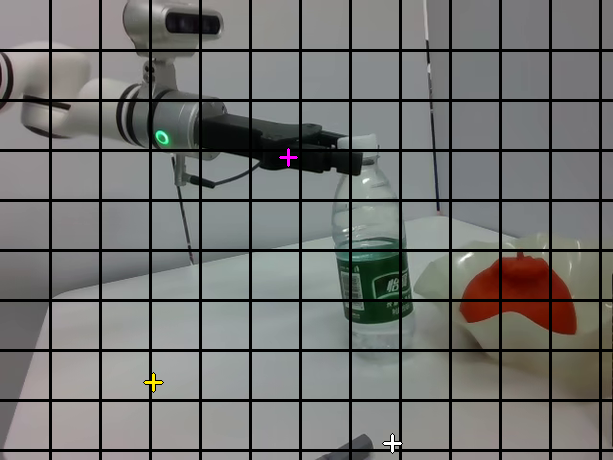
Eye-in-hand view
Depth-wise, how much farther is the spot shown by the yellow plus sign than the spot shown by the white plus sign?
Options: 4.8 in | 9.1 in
4.8 in
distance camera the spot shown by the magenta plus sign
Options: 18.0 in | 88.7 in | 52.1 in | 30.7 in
18.0 in
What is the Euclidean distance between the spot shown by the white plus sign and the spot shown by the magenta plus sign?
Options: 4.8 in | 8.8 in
8.8 in
